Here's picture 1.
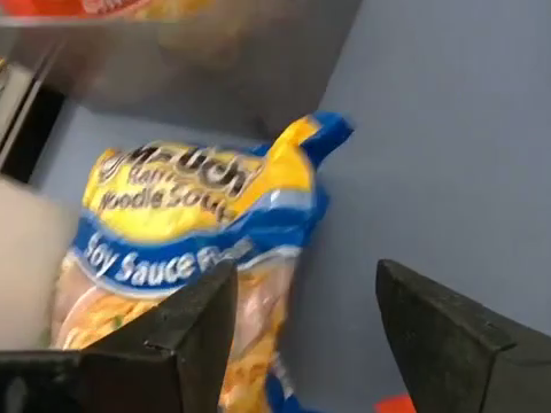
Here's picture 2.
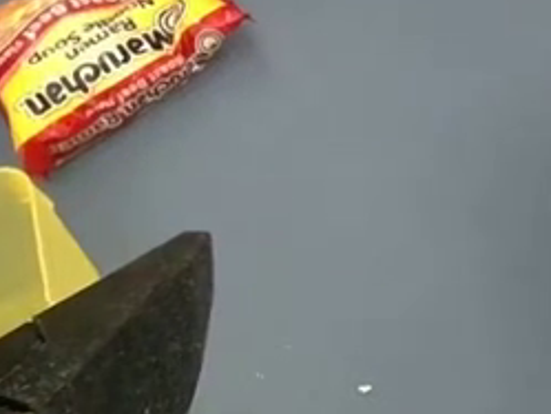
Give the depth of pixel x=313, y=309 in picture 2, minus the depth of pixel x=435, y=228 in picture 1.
15.6 centimetres.

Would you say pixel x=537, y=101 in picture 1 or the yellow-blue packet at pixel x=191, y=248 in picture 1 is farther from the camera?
Pixel x=537, y=101 in picture 1.

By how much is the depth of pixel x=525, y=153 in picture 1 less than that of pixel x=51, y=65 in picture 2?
22.1 centimetres.

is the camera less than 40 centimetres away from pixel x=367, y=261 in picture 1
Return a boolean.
True

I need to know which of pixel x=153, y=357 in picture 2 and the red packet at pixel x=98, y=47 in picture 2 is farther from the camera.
The red packet at pixel x=98, y=47 in picture 2.

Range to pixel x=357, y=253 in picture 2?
30.2 centimetres.

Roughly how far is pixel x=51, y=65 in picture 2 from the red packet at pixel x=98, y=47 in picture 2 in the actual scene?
2.3 centimetres.

